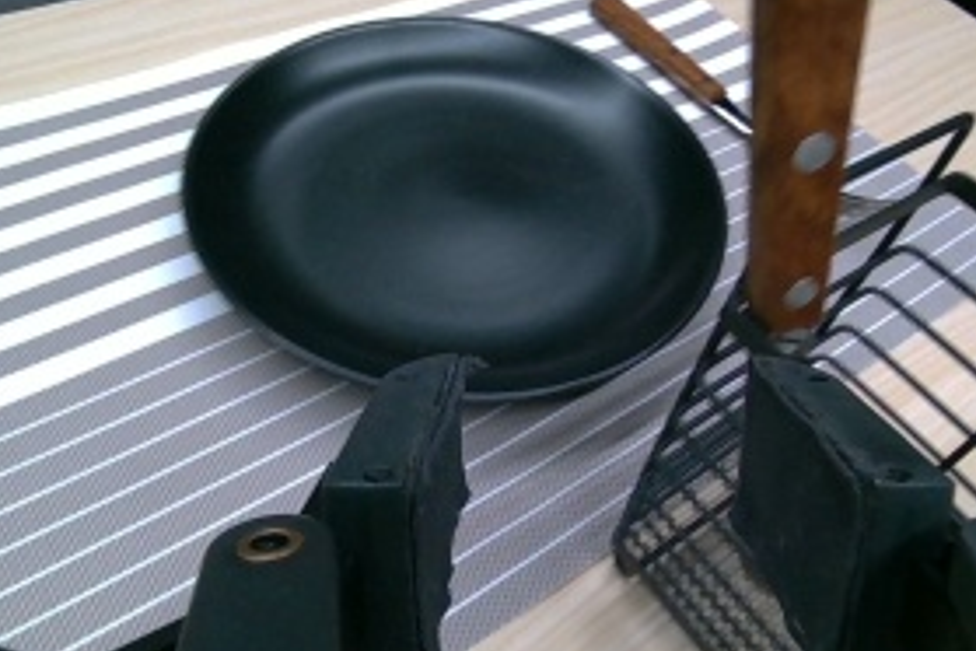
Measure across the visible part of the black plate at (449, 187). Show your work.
Physical size ≈ 20.6 cm
Opposite edges: (185, 159), (720, 249)
Apparent size = √((720 - 185)² + (249 - 159)²) = 543 px
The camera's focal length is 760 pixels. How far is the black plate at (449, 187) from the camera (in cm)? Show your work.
Depth = focal length × physical size / apparent size = 760 × 20.6 / 543 = 28.8 cm
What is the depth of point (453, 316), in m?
0.284
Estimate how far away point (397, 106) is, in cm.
33.7
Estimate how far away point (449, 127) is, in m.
0.336
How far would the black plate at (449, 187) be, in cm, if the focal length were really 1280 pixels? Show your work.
Depth = focal length × physical size / apparent size = 1280 × 20.6 / 543 = 48.6 cm
